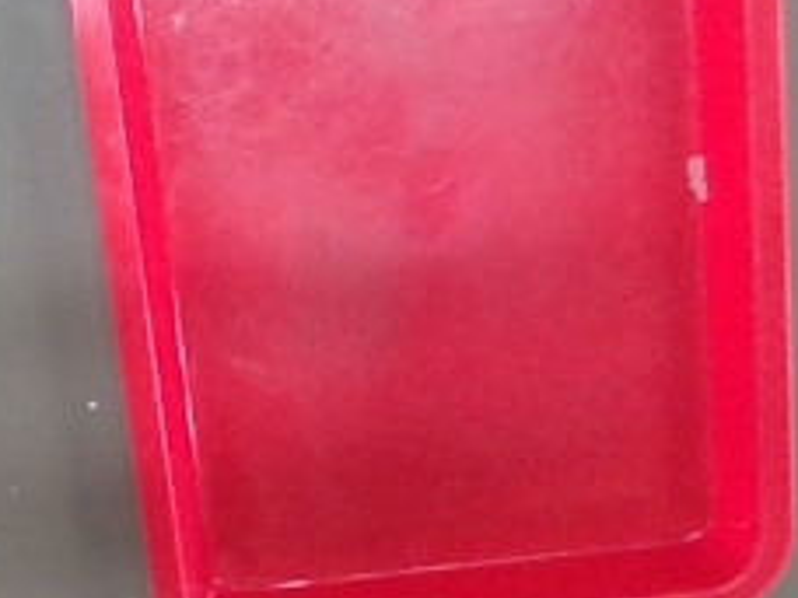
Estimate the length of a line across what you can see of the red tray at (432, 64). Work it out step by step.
Actual size: about 25.9 cm
Opposite edges: (110, 264), (780, 183)
Apparent size = sqrt((780 - 110)^2 + (264 - 183)^2) = 675 px
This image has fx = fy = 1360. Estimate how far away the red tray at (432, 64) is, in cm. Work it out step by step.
Depth = focal length * actual size / apparent size = 1360 * 25.9 / 675 = 52.2 cm
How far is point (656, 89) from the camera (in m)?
0.537
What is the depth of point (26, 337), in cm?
56.6
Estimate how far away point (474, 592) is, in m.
0.571
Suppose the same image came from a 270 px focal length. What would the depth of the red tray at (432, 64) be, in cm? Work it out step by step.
Depth = focal length * actual size / apparent size = 270 * 25.9 / 675 = 10.4 cm
